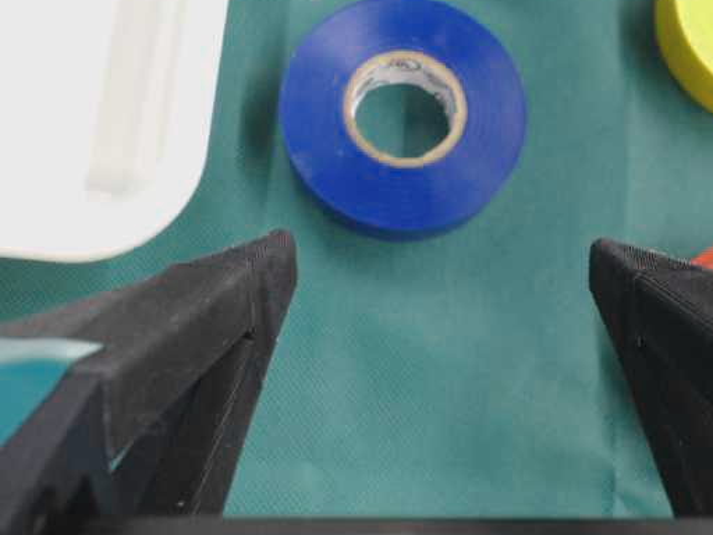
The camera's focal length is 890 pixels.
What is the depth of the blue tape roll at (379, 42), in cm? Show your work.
True size ≈ 7.3 cm
Opposite edges: (304, 40), (499, 187)
Apparent size = √((499 − 304)² + (187 − 40)²) = 244 px
Depth = focal length × true size / apparent size = 890 × 7.3 / 244 = 26.6 cm
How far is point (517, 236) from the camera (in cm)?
28.0
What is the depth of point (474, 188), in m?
0.263
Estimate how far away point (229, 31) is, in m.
0.283
